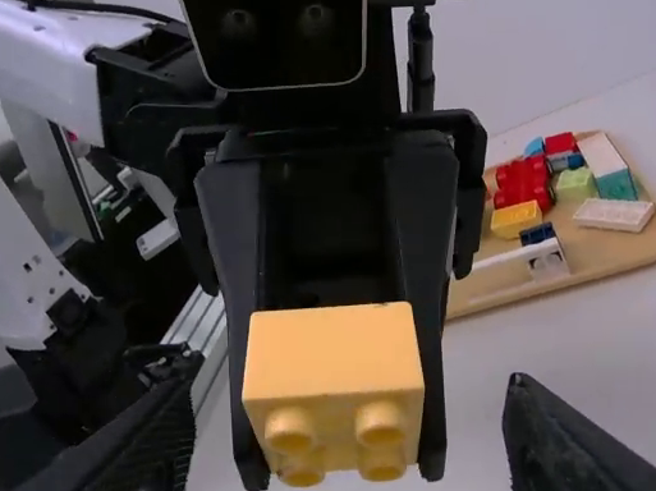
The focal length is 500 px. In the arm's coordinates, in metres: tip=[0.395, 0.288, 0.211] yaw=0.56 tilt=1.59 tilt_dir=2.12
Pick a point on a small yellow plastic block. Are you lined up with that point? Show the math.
Small yellow plastic block: pixel (334, 376)
Spot straight below the gripper: (346, 403)
Error right in the image ≈ 0.004 m
Error up in the image ≈ -0.005 m (measured parallel to the ground, though from here the point appears above the landing spot)
Image right, in the arm's axes = (cos(yaw), sin(yaw)) = (cos(0.56), sin(0.56)) = (0.847, 0.531)
Image up, in the arm's axes = (-sin(yaw), cos(yaw)) = (-0.531, 0.847)
Move = error right × image right + error up × image up = 0.004 × (0.847, 0.531) + (-0.005) × (-0.531, 0.847) = (0.006, -0.002) m
Target = tip + move = (0.395, 0.288) + (0.006, -0.002) = (0.401, 0.286) m
Length of the move = √(0.006² + (-0.002)²) = 0.006 m
Lined up (within 0.02 m)? 0.006 < 0.02, so yes
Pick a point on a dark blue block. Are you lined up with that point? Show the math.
Dark blue block: pixel (533, 235)
Spot straight below the gripper: (346, 403)
Error right in the image ≈ 0.091 m
Error up in the image ≈ 0.347 m
Image right, in the arm's axes = (cos(yaw), sin(yaw)) = (cos(0.56), sin(0.56)) = (0.847, 0.531)
Image up, in the arm's axes = (-sin(yaw), cos(yaw)) = (-0.531, 0.847)
Move = error right × image right + error up × image up = 0.091 × (0.847, 0.531) + 0.347 × (-0.531, 0.847) = (-0.107, 0.342) m
Target = tip + move = (0.395, 0.288) + (-0.107, 0.342) = (0.288, 0.630) m
Length of the move = √((-0.107)² + 0.342²) = 0.358 m
Lined up (within 0.02 m)? 0.358 ≥ 0.02, so no
